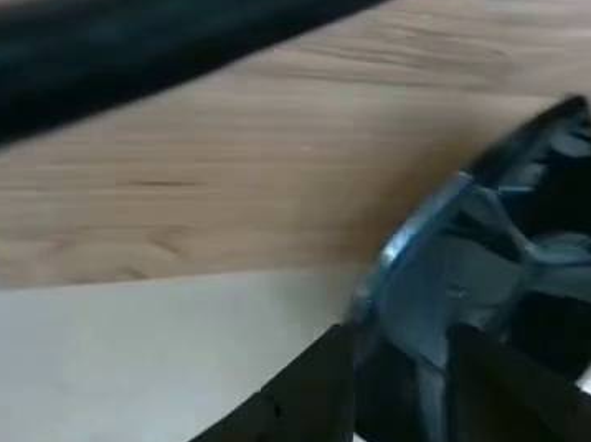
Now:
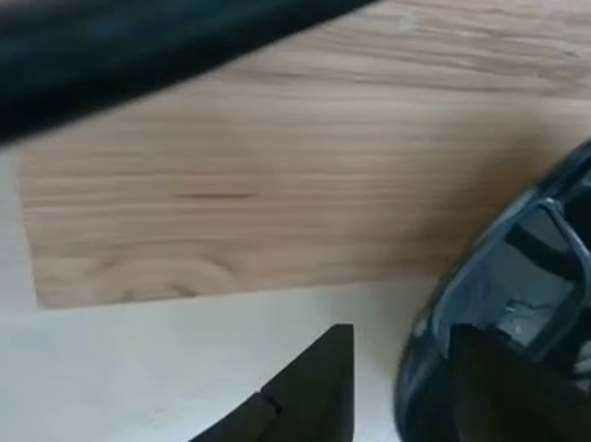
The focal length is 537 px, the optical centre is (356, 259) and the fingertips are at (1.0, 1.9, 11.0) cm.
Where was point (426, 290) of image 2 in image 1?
[368, 274]
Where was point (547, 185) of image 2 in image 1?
[479, 175]
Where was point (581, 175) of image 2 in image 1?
[510, 166]
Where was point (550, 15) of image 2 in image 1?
[479, 16]
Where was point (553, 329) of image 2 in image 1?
[493, 311]
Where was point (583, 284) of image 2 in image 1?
[519, 269]
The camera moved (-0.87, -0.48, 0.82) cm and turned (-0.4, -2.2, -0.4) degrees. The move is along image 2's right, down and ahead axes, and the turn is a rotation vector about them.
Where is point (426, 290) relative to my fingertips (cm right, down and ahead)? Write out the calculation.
In image 1: (368, 274)
Lens distortion: small
With the camera's turn undone = (368, 274) rotated by (0.4, 2.2, 0.4) degrees = (389, 270)
Disparity in x = 389 - 426 = -37 px
Pixels from centre = 389 - 356 = 33 px
Depth = (focal length × move right - pixels from centre × move ahead) / disparity = (537 × (-0.87) - 33 × 0.82) / (-37) = (-467.19 - 27.06) / (-37) = -494.25 / (-37) = 13.4 cm
Right of the camera = (x - centre x) × depth / focal length = (426 - 356) × 13.4 / 537 = 1.7 cm
Down from the camera = (y - centre y) × depth / focal length = (290 - 259) × 13.4 / 537 = 0.8 cm
From the fingertips = (right, down, depth) - fingertips = (1.7, 0.8, 13.4) - (1.0, 1.9, 11.0) = (0.7, -1.1, 2.4) cm
If I closed now, would that point be between the fingertips? no
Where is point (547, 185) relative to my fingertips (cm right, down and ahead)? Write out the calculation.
In image 1: (479, 175)
Lens distortion: small
With the camera's turn undone = (479, 175) rotated by (0.4, 2.2, 0.4) degrees = (502, 171)
Disparity in x = 502 - 547 = -45 px
Pixels from centre = 502 - 356 = 146 px
Depth = (focal length × move right - pixels from centre × move ahead) / disparity = (537 × (-0.87) - 146 × 0.82) / (-45) = (-467.19 - 119.72) / (-45) = -586.91 / (-45) = 13.0 cm
Right of the camera = (x - centre x) × depth / focal length = (547 - 356) × 13.0 / 537 = 4.6 cm
Down from the camera = (y - centre y) × depth / focal length = (185 - 259) × 13.0 / 537 = -1.8 cm
From the fingertips = (right, down, depth) - fingertips = (4.6, -1.8, 13.0) - (1.0, 1.9, 11.0) = (3.6, -3.7, 2.0) cm
If I closed now, would that point be between the fingertips? no
